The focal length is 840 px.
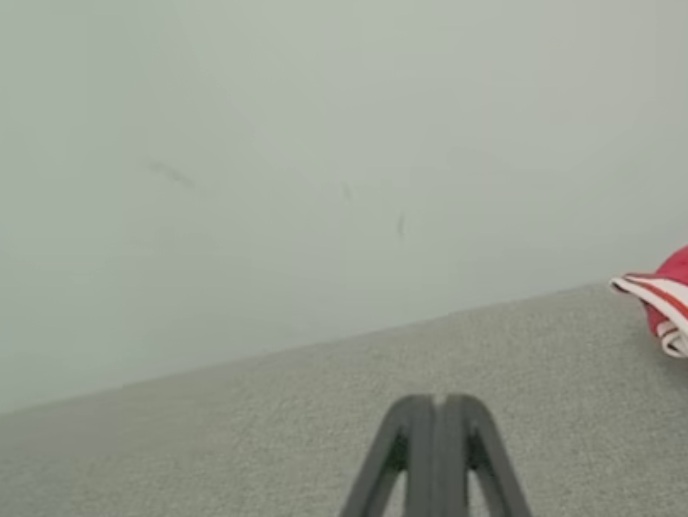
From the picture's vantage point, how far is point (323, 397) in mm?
413

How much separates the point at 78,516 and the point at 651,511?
0.252 metres

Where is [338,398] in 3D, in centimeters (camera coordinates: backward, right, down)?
(-40.4, -0.2, 6.8)

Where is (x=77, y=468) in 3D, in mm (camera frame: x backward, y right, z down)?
(-435, -133, 106)

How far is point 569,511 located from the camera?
0.276 meters

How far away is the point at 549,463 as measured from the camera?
0.994ft

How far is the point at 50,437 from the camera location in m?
0.485

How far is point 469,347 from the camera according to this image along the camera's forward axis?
0.407m

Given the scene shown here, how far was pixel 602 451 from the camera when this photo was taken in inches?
11.85

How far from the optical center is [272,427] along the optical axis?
0.400 meters

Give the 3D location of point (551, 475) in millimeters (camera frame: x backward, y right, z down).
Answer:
(-297, 76, 79)

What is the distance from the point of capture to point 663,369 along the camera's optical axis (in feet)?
1.104

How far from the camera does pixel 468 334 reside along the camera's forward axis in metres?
0.422
